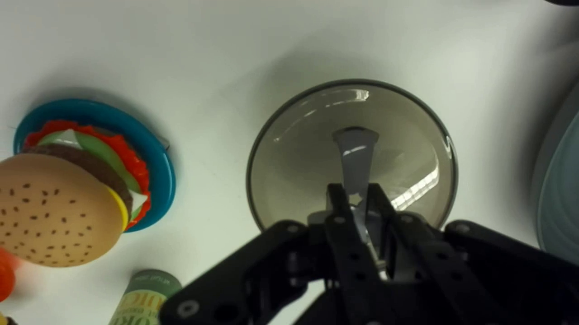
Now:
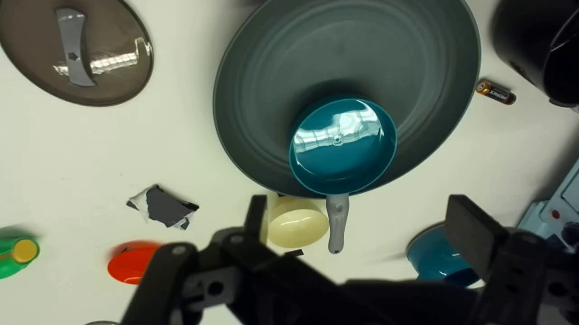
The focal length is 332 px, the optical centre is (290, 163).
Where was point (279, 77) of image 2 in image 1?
out of view
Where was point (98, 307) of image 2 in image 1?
out of view
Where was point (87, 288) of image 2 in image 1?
out of view
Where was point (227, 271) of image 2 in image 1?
on the gripper
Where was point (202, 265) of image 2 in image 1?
on the gripper
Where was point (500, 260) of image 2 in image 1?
on the gripper
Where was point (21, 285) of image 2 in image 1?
out of view
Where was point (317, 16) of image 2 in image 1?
out of view
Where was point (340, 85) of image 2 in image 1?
out of view
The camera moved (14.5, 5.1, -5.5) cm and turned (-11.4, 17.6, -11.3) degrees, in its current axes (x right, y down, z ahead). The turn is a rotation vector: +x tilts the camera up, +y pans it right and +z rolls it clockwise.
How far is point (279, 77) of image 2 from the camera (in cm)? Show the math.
Same point in image 1: out of view, so can't triangulate
Depth by eye ≈ 31.4 cm
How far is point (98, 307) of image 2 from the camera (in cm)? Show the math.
Same point in image 1: out of view, so can't triangulate
Depth by eye ≈ 55.2 cm
